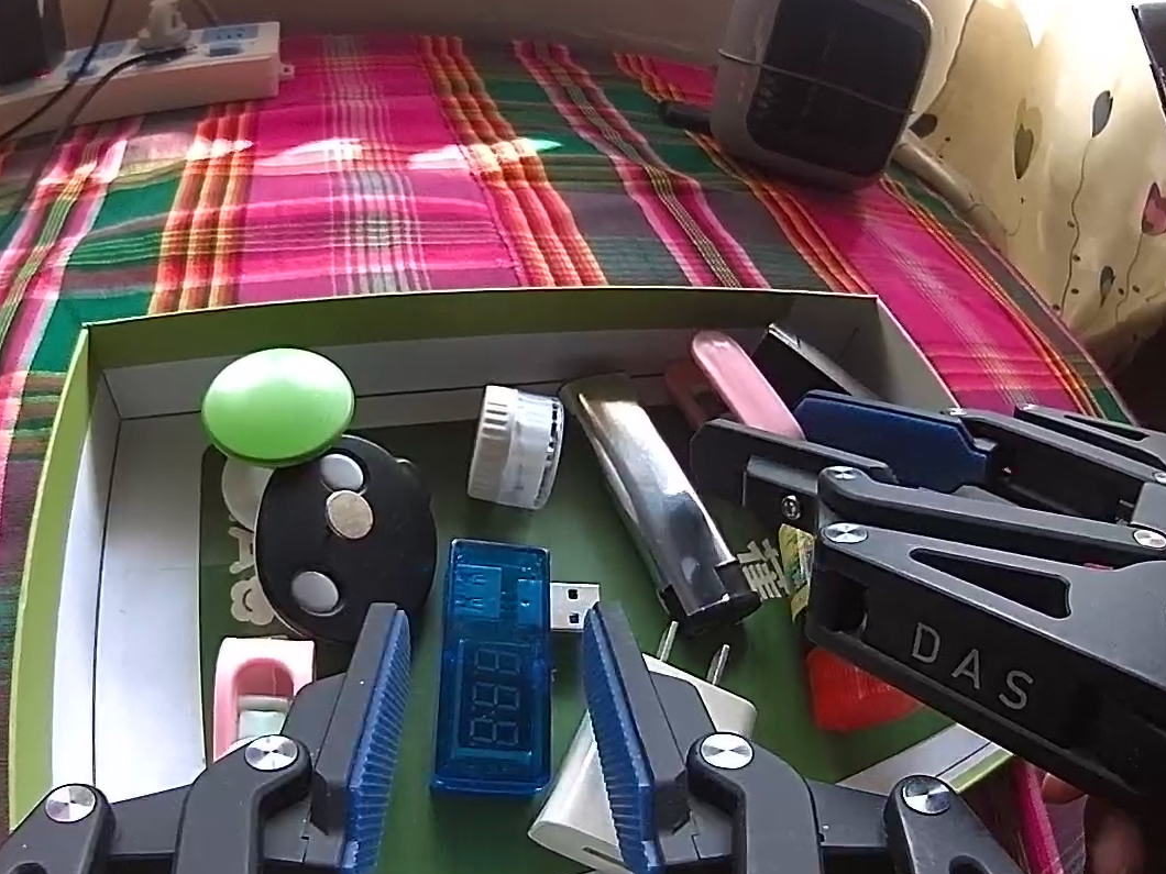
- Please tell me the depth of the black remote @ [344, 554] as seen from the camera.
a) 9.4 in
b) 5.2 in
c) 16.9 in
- b) 5.2 in
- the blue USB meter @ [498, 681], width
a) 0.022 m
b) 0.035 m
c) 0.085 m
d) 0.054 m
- a) 0.022 m
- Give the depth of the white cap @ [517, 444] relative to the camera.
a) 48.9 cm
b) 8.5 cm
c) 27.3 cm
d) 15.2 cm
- d) 15.2 cm
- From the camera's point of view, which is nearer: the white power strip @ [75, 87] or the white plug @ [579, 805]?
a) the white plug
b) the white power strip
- a) the white plug
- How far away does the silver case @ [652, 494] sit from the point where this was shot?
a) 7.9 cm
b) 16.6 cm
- b) 16.6 cm
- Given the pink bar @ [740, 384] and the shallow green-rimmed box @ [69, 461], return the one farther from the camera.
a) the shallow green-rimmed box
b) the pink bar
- b) the pink bar
